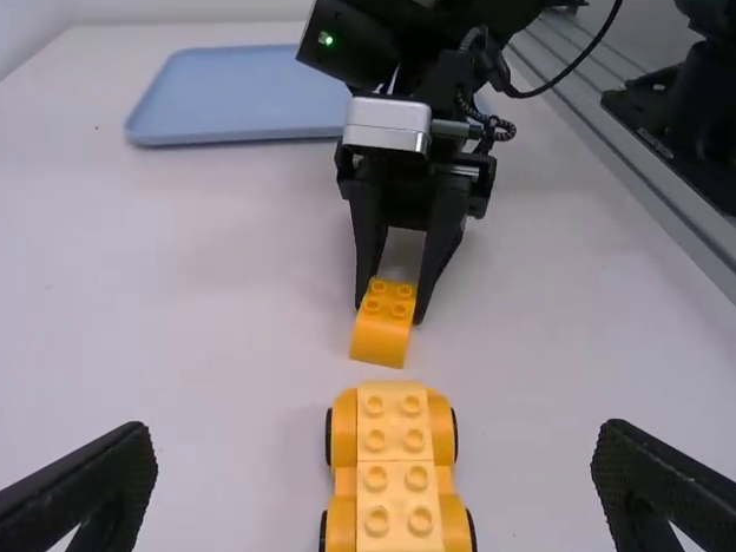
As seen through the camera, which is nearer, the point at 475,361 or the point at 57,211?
the point at 475,361

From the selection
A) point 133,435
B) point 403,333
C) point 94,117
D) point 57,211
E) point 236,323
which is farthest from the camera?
point 94,117

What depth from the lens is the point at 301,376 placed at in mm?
263

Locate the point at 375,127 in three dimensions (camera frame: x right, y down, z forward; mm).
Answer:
(4, -74, 231)

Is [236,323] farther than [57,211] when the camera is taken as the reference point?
No

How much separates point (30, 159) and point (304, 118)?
266 mm

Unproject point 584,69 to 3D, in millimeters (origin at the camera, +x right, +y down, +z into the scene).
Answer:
(265, -253, 556)

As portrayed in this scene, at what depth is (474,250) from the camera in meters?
0.346

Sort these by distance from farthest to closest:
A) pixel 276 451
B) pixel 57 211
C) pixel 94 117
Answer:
pixel 94 117, pixel 57 211, pixel 276 451

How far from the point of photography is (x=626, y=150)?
41.7 centimetres

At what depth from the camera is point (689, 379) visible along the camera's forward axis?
10.33 inches

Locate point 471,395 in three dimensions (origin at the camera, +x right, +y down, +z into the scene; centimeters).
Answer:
(5.7, 6.7, 25.4)

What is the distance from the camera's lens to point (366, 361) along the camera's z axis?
270 mm

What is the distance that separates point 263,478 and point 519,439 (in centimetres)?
13.0

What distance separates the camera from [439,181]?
0.903ft

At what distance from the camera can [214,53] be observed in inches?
25.09

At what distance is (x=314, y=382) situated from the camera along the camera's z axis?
25.9cm

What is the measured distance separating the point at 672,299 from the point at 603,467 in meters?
0.272

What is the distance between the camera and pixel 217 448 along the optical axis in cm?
23.1

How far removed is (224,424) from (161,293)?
116mm

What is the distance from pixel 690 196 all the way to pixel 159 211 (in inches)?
16.46

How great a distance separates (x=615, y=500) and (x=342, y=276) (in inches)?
9.80

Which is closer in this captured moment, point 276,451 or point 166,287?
point 276,451
